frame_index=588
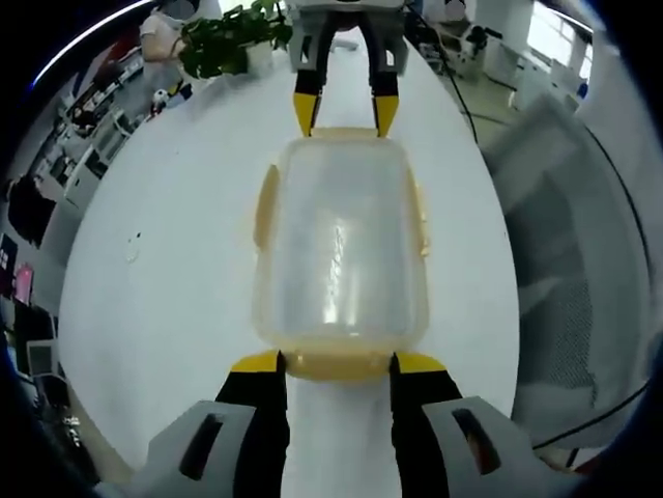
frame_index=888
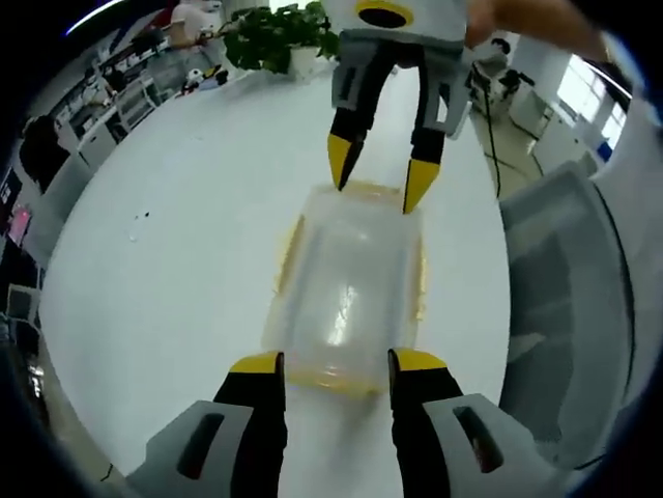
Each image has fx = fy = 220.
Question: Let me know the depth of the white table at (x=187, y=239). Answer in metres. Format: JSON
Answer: {"answer_m": 0.26}

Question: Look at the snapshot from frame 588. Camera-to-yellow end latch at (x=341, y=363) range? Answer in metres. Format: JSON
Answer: {"answer_m": 0.11}

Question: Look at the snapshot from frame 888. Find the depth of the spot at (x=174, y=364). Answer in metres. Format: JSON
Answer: {"answer_m": 0.18}

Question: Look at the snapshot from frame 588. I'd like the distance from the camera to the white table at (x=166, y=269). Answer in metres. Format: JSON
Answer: {"answer_m": 0.25}

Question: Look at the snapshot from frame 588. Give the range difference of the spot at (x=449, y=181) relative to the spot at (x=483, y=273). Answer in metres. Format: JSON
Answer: {"answer_m": 0.05}

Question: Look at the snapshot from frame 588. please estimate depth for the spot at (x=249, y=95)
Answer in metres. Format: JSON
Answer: {"answer_m": 0.42}

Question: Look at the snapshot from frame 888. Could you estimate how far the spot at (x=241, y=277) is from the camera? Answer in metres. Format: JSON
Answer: {"answer_m": 0.24}

